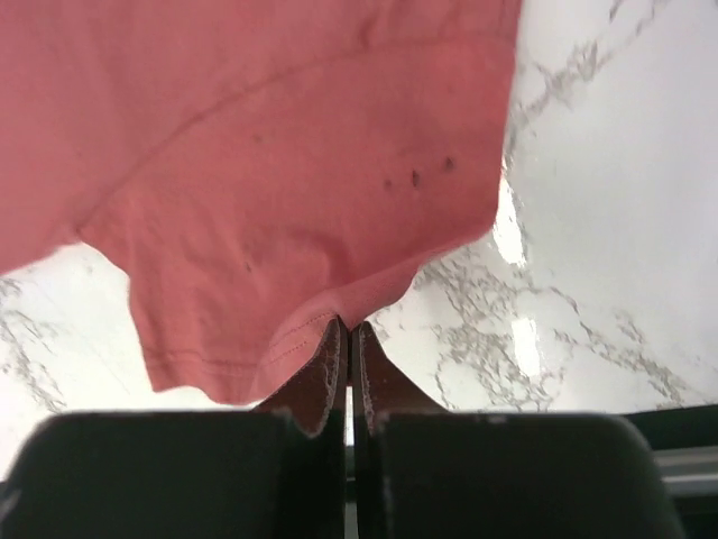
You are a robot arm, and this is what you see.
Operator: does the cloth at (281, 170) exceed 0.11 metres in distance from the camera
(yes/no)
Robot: yes
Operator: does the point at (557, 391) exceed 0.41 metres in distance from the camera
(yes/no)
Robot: no
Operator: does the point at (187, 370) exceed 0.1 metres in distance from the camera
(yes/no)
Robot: yes
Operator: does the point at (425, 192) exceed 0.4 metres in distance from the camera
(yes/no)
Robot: no
